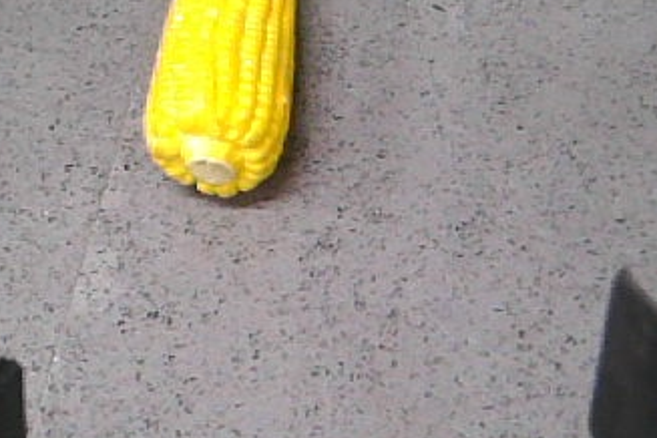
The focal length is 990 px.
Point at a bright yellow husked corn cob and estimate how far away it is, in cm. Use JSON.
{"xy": [215, 121], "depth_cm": 33.6}
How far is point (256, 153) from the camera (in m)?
0.342
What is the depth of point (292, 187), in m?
0.369
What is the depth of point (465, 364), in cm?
31.8
